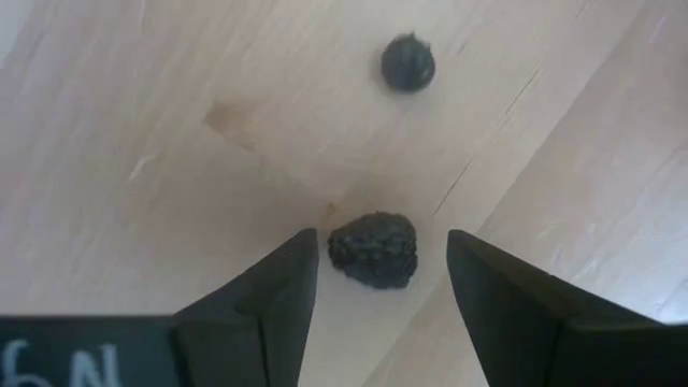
How much more remote from the camera is pixel (536, 159) than the smaller dark berry at (407, 62) in millimetres?
About 21 mm
What's the camera's distance to pixel (335, 278) in millimetres?
About 115 mm
How far does the camera sit from pixel (341, 241) in millimetres?
About 107 mm
Along the viewing direction, how far away is pixel (275, 75) in millimetres?
About 100 mm
